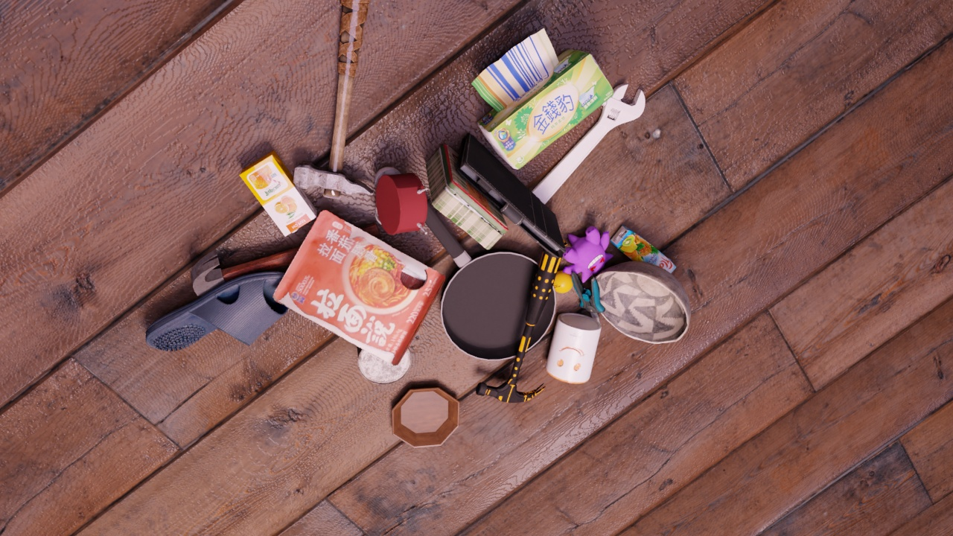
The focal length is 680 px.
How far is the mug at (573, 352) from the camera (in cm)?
123.4
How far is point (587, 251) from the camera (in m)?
1.16
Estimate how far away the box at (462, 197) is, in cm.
103.3
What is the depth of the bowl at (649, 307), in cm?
119.8
